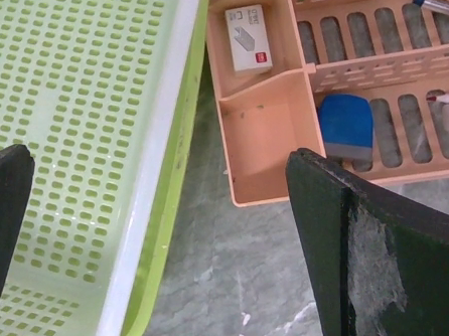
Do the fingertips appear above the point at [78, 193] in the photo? Yes
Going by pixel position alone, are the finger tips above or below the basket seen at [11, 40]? Below
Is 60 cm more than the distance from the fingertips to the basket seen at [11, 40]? Yes
